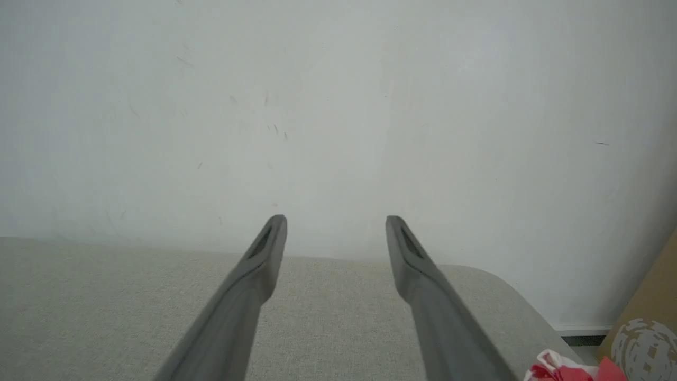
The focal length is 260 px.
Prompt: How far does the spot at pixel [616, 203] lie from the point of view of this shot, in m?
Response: 0.601 metres

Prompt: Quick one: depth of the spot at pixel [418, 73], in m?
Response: 0.487 metres

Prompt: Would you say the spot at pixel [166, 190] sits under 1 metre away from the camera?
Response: yes

